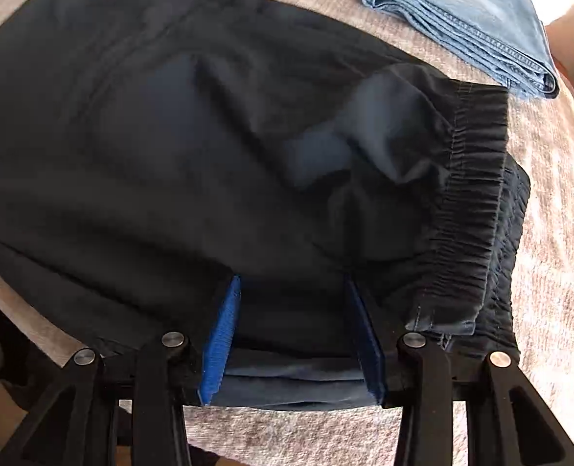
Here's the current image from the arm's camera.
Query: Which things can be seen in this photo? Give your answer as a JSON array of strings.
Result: ["dark garment with a gathered elastic edge", "folded denim item", "light textured fabric surface", "gripper fingers"]
Query: Please give distance of point x=148, y=265 from the elastic waistband at x=470, y=210.
Result: approx 0.141 metres
Query: Please report the distance between the lens and point x=54, y=136.
Result: Approximately 0.138 metres.
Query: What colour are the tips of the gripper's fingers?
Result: The tips of the gripper's fingers are blue.
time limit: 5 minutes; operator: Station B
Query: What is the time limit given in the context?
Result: The time limit is 5 minutes.
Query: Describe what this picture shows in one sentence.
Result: A gripper with two fingers is positioned over a dark piece of clothing lying on a light textured fabric, with folded denim nearby.
